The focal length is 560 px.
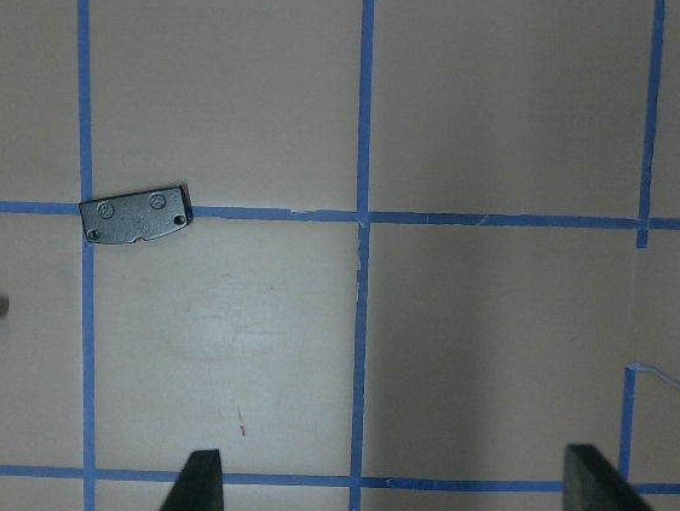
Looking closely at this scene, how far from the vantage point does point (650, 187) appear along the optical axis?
48.0cm

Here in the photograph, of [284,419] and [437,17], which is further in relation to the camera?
[284,419]

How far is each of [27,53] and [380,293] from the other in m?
0.364

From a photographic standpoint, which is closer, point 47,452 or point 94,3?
point 94,3

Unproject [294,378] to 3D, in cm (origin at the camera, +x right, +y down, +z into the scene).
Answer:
(-4.0, 10.9, 49.9)

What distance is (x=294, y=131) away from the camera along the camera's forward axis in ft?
1.578

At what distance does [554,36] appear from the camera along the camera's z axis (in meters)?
0.471

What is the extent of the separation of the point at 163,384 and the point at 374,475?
206 mm

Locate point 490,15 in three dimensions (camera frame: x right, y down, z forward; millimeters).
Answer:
(126, -202, 470)

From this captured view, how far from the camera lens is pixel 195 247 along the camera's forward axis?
491 millimetres

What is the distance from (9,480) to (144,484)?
124 mm

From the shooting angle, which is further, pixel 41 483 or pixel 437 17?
pixel 41 483

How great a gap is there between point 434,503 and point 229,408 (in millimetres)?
205

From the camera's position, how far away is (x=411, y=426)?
0.501 metres

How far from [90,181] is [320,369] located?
259 millimetres

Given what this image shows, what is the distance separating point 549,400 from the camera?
1.632ft

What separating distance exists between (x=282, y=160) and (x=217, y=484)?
1.214ft

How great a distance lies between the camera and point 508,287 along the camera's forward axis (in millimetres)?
489

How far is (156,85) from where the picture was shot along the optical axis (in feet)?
1.572

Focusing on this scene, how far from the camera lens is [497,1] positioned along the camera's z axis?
1.540ft

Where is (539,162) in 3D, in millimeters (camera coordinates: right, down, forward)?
(171, -79, 480)
